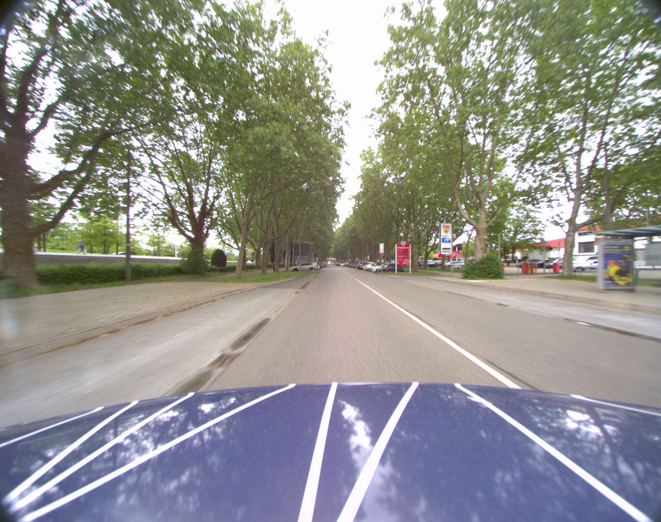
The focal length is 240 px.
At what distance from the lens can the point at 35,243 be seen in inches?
447

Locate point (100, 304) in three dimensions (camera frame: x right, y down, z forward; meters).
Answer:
(-8.04, 1.52, 8.54)

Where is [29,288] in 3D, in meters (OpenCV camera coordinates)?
(-13.56, 1.26, 11.04)

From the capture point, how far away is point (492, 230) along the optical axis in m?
34.0

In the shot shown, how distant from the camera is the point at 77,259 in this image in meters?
25.3

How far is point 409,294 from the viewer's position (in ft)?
38.5

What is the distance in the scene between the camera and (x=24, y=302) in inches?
364

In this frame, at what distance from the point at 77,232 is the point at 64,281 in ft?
116

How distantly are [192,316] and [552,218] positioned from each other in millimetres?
24842

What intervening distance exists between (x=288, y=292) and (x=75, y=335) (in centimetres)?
878

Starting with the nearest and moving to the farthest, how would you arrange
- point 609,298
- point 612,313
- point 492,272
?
point 612,313 → point 609,298 → point 492,272

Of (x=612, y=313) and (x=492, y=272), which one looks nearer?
(x=612, y=313)

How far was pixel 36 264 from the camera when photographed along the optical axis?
11.4 meters

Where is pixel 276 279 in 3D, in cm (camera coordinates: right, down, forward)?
(-413, 144, 1838)

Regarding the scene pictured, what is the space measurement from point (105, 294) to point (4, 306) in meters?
2.93

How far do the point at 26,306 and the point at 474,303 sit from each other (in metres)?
16.0

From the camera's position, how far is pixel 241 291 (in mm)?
12480

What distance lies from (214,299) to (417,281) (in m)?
15.3

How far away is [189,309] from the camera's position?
328 inches

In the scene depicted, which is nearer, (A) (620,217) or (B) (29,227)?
(B) (29,227)

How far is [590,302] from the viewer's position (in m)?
8.45

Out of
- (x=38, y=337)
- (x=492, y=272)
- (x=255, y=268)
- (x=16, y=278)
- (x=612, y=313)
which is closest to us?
(x=38, y=337)
